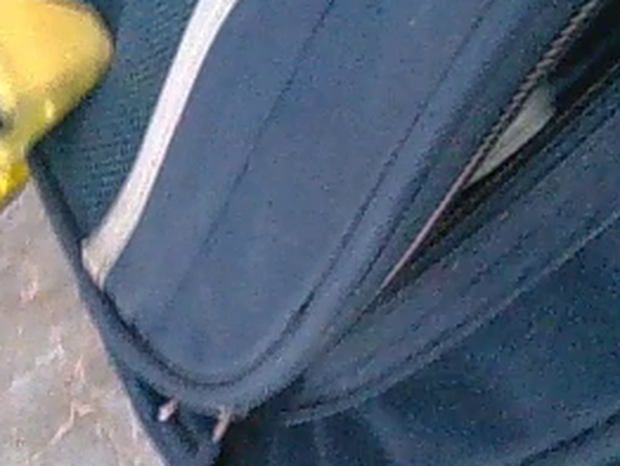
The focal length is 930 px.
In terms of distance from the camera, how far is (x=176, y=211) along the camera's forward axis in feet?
0.60

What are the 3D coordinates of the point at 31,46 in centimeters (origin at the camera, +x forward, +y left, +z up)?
(20.5, 6.2, 4.1)

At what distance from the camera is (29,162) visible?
22.6cm

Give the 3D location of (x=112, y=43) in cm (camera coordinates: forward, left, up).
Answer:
(21.6, 4.6, 4.4)

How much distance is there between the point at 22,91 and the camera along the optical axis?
0.20 meters

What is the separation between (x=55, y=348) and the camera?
1.141ft

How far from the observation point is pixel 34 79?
0.20 m

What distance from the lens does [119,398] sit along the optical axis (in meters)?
0.31

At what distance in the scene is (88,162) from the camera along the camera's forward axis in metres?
0.21

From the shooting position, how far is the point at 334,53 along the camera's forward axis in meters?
0.15

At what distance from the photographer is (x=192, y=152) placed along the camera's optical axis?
17.7cm
